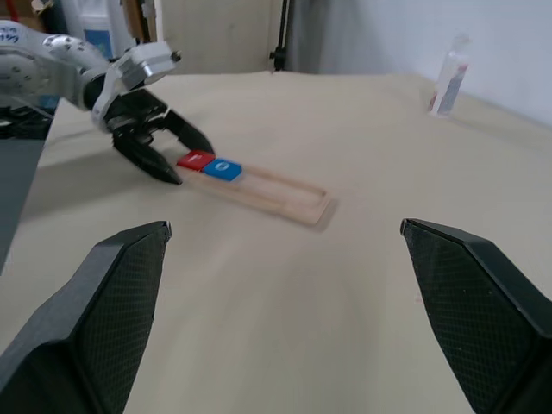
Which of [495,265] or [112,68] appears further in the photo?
[112,68]

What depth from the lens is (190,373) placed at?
18.7 centimetres

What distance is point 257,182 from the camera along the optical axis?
1.166 feet

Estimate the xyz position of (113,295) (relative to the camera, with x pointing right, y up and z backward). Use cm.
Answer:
(-3.1, -1.7, -6.7)

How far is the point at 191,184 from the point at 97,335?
29.4cm

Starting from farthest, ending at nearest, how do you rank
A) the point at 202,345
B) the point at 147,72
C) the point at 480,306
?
the point at 147,72 → the point at 202,345 → the point at 480,306

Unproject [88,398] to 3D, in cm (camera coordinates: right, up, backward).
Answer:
(-3.3, -3.4, -6.0)

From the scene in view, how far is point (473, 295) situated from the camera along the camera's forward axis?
6.9cm

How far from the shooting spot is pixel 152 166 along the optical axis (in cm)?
33.6

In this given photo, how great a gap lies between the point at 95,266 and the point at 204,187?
10.99 inches

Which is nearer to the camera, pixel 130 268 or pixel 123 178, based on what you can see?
pixel 130 268

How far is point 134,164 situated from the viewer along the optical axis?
343 millimetres

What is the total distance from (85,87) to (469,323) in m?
0.39

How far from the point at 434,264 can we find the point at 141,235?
0.07 meters

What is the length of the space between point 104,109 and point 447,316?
0.34m

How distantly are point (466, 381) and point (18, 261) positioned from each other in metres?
0.29

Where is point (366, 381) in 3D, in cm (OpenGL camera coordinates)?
(5.3, -9.8, -18.9)

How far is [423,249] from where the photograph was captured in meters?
0.09

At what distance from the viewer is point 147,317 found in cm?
8.3

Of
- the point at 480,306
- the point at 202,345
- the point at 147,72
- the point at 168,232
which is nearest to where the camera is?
the point at 480,306

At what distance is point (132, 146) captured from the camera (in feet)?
1.11

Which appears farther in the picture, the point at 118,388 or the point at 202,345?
the point at 202,345

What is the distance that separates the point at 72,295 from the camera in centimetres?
6.2
